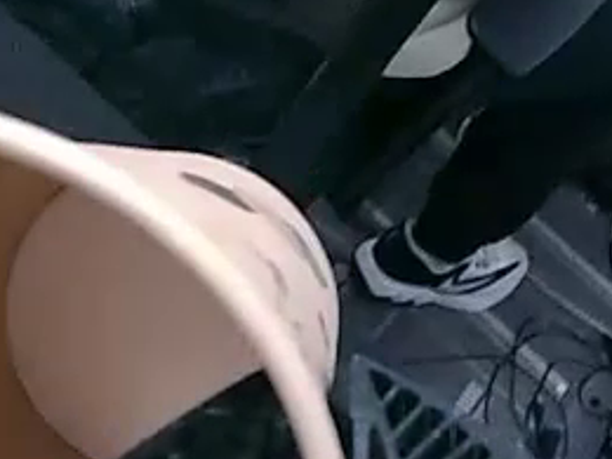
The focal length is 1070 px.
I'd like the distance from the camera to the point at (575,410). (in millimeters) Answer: around 1249 millimeters
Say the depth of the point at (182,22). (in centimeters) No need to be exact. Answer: around 70 centimeters
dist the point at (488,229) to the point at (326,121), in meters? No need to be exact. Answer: around 0.51 meters
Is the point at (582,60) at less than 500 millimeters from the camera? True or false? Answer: false
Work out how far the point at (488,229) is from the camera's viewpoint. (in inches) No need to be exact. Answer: around 46 inches
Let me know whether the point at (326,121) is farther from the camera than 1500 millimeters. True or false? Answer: false
